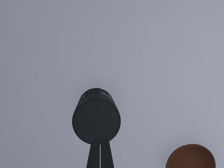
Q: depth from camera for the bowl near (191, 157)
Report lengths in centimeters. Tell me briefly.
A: The estimated depth of the bowl near (191, 157) from the camera is 39.2 centimeters.
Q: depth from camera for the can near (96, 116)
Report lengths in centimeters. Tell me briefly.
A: The estimated depth of the can near (96, 116) from the camera is 25.1 centimeters.
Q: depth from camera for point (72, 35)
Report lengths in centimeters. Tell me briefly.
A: The estimated depth of point (72, 35) from the camera is 33.9 centimeters.
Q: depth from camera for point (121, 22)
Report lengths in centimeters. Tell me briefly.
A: The estimated depth of point (121, 22) from the camera is 34.6 centimeters.
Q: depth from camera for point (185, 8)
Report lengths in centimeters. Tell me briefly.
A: The estimated depth of point (185, 8) from the camera is 35.5 centimeters.
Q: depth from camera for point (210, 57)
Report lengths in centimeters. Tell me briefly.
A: The estimated depth of point (210, 57) from the camera is 37.3 centimeters.
